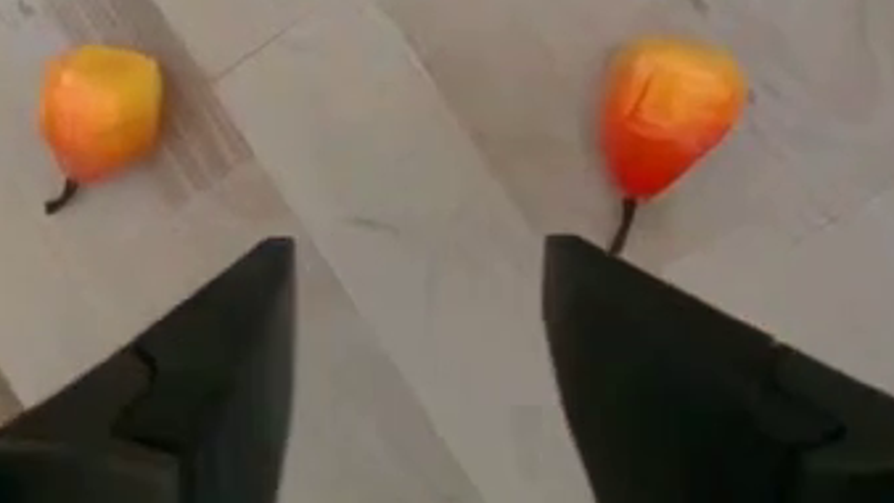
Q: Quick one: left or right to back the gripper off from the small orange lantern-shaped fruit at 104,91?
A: right
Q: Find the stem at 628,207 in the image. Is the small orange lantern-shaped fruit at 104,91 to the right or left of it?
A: left
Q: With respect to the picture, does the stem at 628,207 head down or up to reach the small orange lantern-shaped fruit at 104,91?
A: up
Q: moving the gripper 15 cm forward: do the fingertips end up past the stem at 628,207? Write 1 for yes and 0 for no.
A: 1
